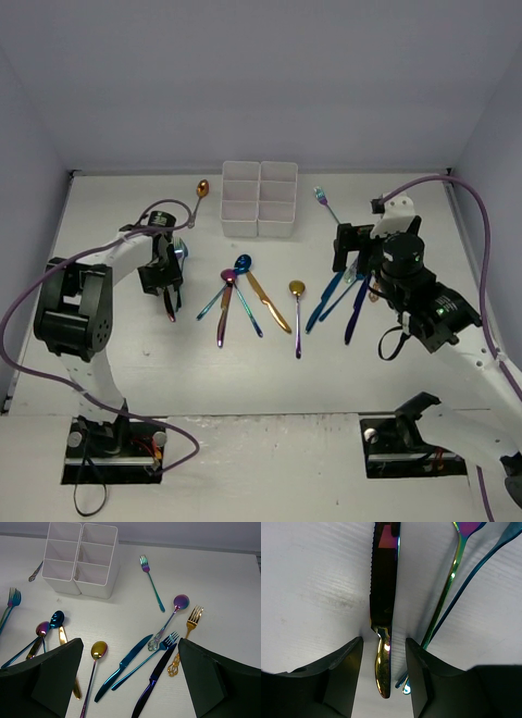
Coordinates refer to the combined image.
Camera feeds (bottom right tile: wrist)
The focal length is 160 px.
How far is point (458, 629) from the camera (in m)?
0.141
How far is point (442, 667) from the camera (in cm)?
7.9
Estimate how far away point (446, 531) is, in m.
0.100
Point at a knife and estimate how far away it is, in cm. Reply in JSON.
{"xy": [384, 583], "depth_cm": 11.6}
